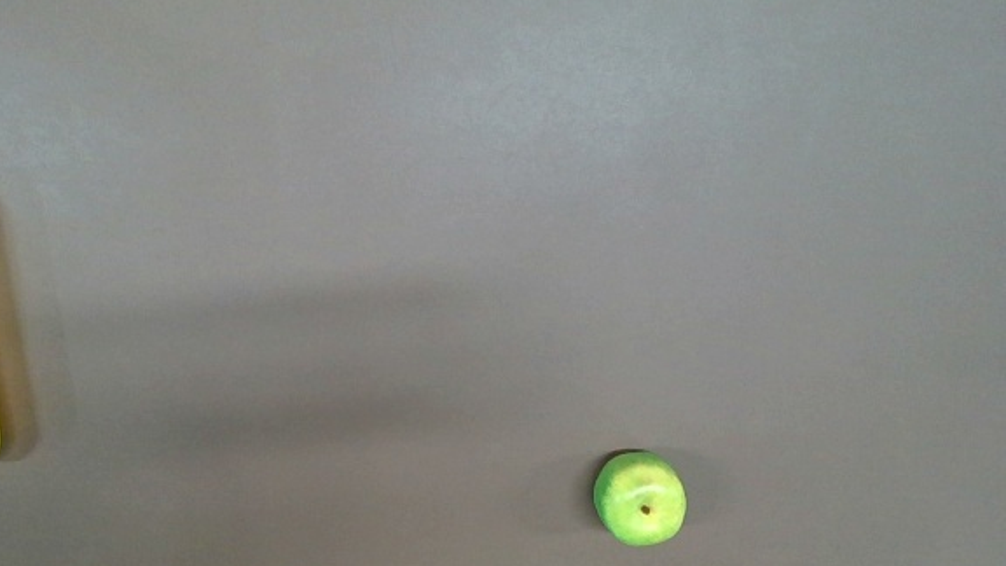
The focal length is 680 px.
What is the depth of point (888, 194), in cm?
56.5
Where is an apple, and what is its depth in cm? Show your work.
Pixel: (640, 490)
Edges: (640, 451), (640, 544)
Apparent size = 544 - 451 = 93 px
Actual size ≈ 8.1 cm
Depth = focal length × actual size / apparent size = 680 × 8.1 / 93 = 59.2 cm
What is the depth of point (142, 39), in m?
0.545
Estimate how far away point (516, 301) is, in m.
0.599
